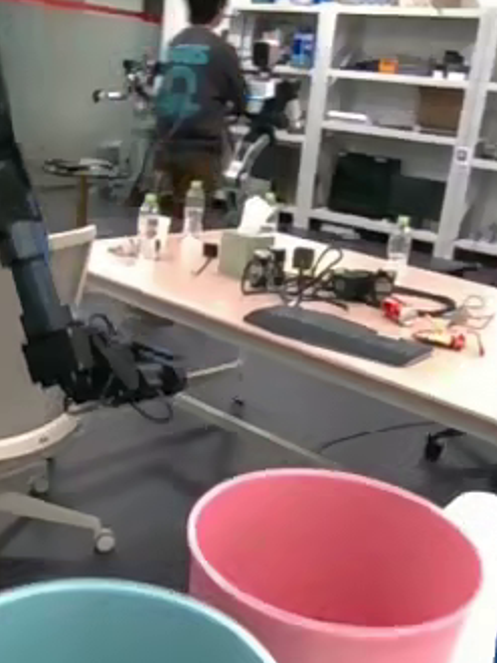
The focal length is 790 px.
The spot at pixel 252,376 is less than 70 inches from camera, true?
No
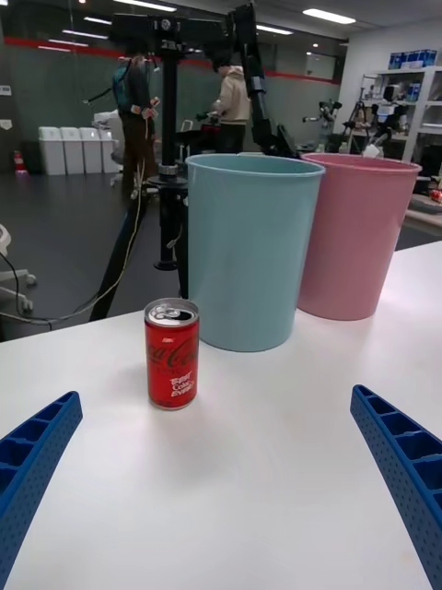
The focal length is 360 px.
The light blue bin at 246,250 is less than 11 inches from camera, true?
No
